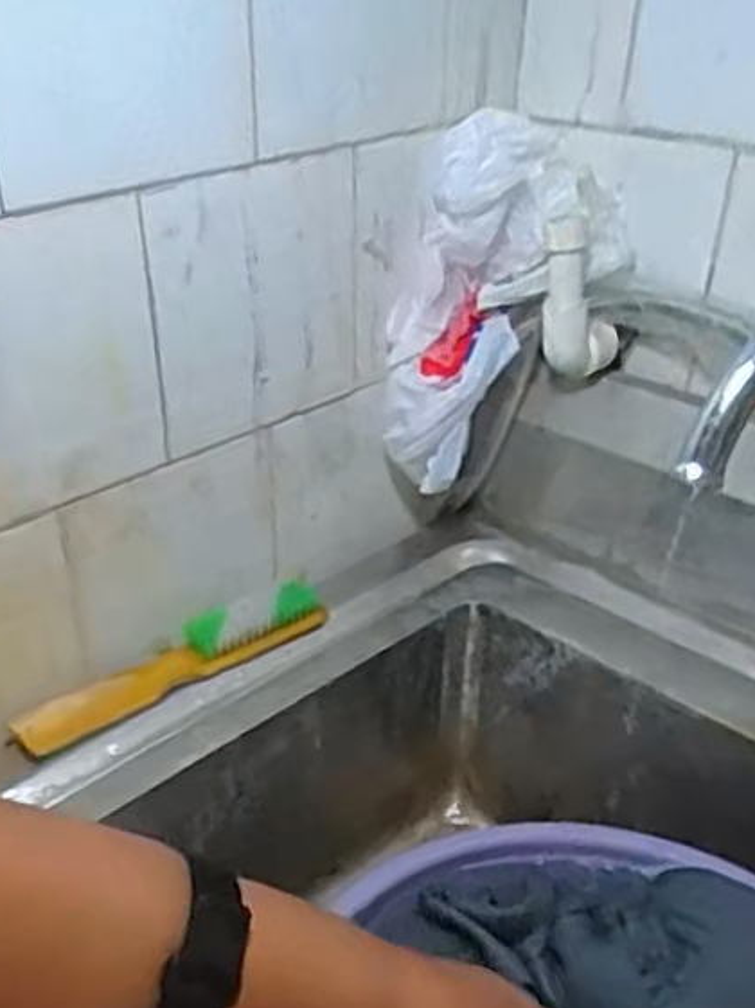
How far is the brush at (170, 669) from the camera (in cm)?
61.1
